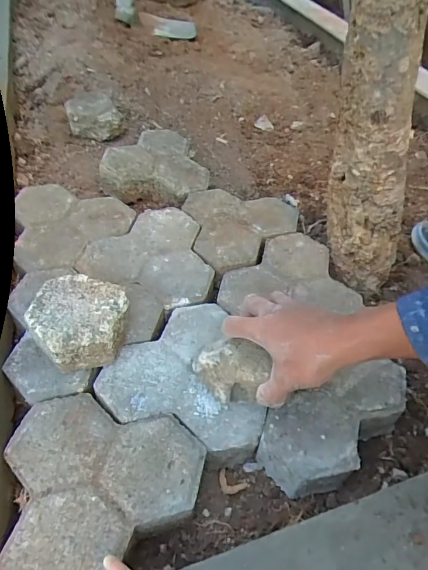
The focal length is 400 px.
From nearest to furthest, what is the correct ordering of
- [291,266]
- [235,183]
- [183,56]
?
[291,266], [235,183], [183,56]

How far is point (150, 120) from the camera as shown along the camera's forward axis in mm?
982

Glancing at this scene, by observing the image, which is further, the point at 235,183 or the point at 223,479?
the point at 235,183

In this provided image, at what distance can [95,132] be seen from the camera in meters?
0.875

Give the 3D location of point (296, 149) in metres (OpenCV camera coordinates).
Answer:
(0.194, -0.319, 0.944)

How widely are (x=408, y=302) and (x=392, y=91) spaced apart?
0.281 metres

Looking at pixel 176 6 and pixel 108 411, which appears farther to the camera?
pixel 176 6

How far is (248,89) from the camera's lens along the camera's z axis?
116.1 centimetres

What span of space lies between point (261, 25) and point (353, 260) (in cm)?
131.8

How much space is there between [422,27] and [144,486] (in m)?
0.552

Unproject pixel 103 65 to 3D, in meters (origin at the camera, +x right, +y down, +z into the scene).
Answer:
(-0.319, -0.632, 1.152)

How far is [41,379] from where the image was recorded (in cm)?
44.7

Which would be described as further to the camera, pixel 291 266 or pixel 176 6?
pixel 176 6

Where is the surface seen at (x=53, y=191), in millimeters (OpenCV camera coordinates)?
(-271, -157, 676)

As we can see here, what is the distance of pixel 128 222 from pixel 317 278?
308mm

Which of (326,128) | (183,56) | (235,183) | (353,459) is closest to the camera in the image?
(353,459)

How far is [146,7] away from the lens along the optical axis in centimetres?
158.2

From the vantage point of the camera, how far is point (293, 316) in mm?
376

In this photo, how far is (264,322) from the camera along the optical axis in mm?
384

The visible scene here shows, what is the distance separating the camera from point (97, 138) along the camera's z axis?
88.5cm

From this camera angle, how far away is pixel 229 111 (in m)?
1.065

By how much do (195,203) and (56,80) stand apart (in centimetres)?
67.8

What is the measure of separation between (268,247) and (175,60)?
0.929m
